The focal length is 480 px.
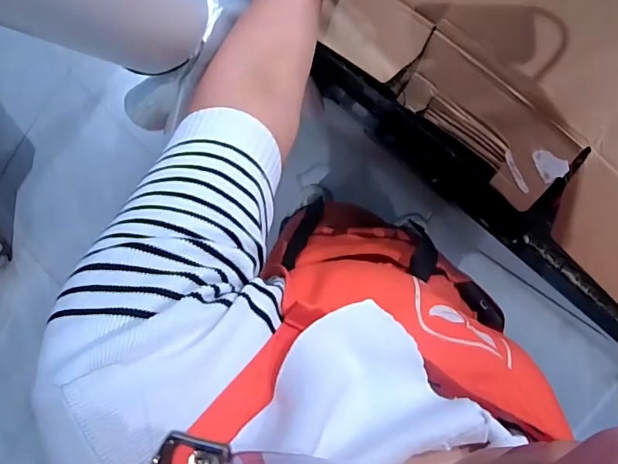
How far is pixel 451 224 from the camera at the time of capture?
1447 millimetres

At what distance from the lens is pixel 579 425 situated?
5.422ft

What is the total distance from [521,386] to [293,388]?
164 millimetres

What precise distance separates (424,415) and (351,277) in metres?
0.129

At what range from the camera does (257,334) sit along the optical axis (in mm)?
221

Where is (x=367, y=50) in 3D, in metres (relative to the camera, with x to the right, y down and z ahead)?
(0.064, -0.202, 0.500)

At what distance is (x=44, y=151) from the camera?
1440 mm

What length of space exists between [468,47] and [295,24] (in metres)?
0.240

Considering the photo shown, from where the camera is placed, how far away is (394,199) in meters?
1.461

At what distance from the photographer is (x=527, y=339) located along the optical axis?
159.3 cm

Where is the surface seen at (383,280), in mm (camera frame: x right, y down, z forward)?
(50, 34, 321)

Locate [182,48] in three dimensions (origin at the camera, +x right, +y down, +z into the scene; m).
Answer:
(-0.106, -0.144, 0.356)

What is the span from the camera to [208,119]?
0.926 ft

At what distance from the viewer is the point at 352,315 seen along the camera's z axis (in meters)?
0.233

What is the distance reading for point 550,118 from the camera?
0.429 meters
